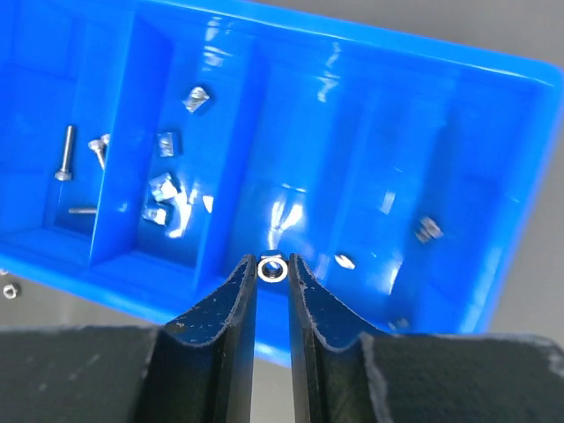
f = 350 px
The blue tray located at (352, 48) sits 7.6 inches from the camera.
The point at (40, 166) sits 11.0 inches from the camera.
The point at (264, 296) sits 10.9 inches from the camera.
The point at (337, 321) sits 3.1 inches from the camera.
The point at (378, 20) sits 10.2 inches from the camera.
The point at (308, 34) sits 7.4 inches from the camera.
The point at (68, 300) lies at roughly 12.8 inches from the camera.
